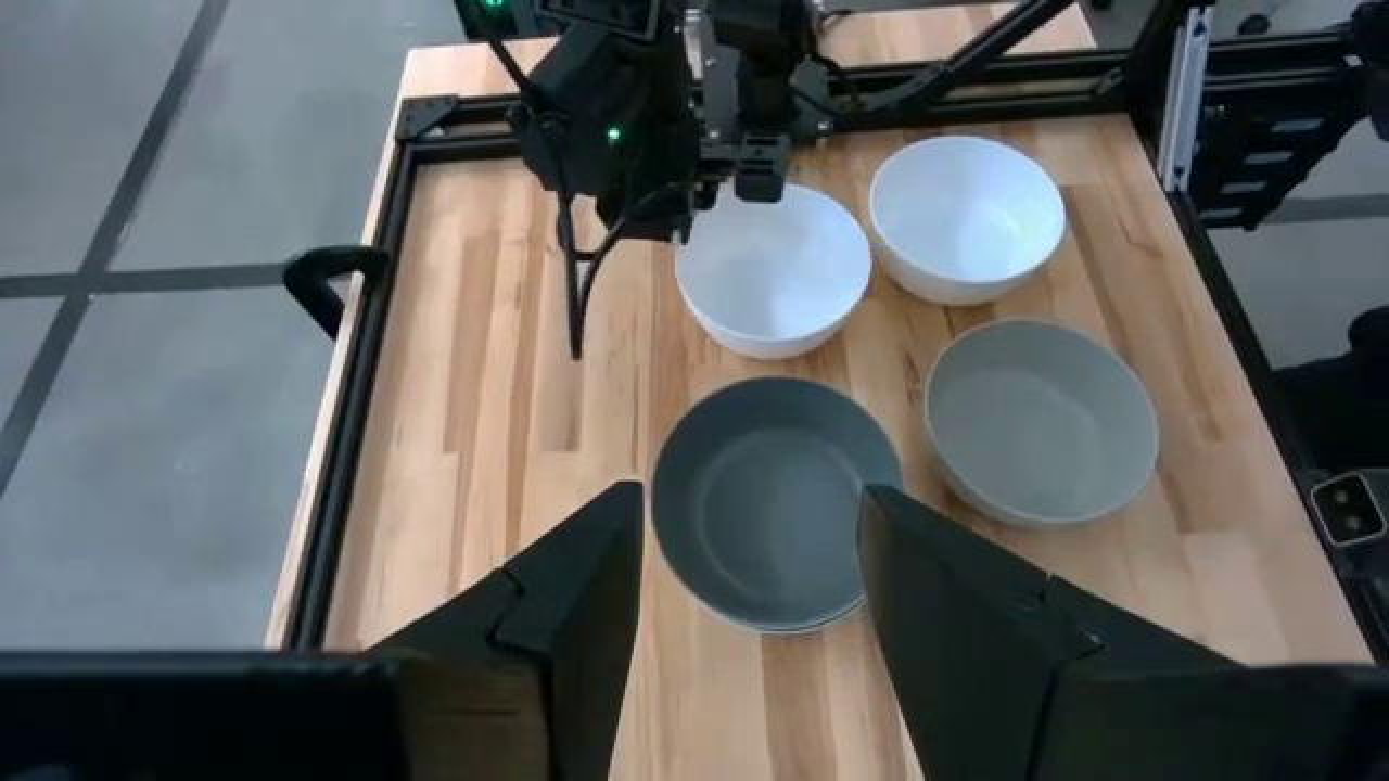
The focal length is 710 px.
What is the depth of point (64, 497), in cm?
156.4
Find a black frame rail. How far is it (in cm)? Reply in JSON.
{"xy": [1281, 77], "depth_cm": 68.7}
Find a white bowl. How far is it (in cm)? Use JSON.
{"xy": [966, 207], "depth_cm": 63.8}
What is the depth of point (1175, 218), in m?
0.641
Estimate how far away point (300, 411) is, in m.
1.628
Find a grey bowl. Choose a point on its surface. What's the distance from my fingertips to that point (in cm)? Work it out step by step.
Where the fingertips would meet: at (763, 519), depth ≈ 11.0 cm
Grey bowl: at (773, 454), depth ≈ 50.3 cm
Forward = object depth − fingertip depth = 50.3 − 11.0 = 39.3 cm
Right of the fingertips ≈ 4.3 cm
Down from the fingertips ≈ 2.2 cm
Straight-line distance = √(forward² + right² + down²) = √(39.3² + 4.3² + 2.2²) = 39.6 cm
